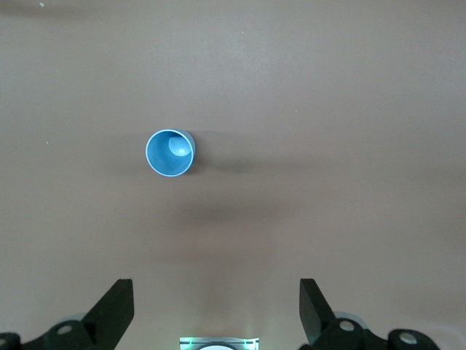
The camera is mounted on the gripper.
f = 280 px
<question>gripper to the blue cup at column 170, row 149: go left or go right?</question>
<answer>left</answer>
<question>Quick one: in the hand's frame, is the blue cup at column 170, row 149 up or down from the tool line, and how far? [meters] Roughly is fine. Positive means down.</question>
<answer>-0.08</answer>
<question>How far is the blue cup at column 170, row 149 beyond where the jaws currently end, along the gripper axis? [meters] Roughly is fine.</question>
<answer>0.40</answer>
